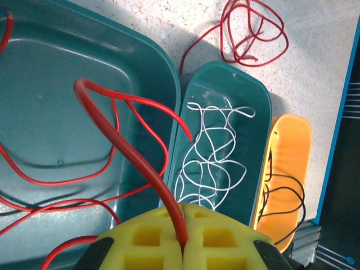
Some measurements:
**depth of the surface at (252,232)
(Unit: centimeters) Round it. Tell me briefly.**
Along the camera's viewing axis, the surface at (252,232) is 7 centimeters out.

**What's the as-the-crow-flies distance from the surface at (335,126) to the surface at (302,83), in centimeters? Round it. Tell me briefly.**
The estimated distance from the surface at (302,83) to the surface at (335,126) is 30 centimeters.

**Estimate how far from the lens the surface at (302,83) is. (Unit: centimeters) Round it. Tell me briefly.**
The depth of the surface at (302,83) is 50 centimeters.

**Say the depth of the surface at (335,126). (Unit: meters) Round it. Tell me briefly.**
Measured from the camera, the surface at (335,126) is 0.69 meters away.

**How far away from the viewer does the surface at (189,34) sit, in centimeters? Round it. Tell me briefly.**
From where the picture was taken, the surface at (189,34) is about 29 centimeters away.

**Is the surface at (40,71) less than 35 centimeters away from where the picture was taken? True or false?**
true

